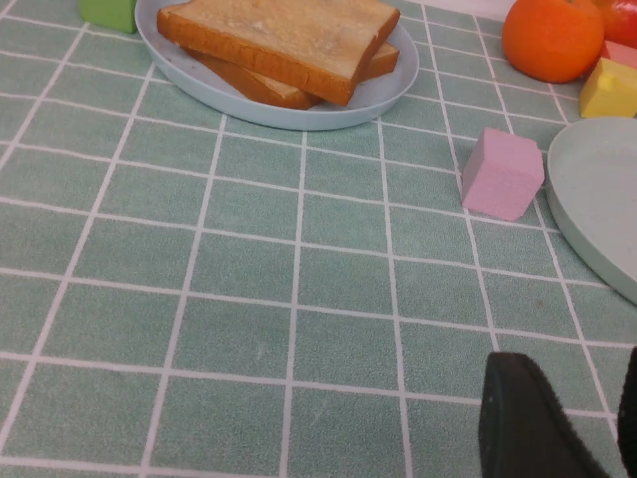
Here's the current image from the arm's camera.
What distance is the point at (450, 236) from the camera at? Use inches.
12.5
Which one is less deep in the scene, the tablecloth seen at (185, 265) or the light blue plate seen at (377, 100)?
tablecloth
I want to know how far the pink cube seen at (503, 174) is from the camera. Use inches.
12.5
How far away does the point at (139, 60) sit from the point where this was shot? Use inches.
14.9
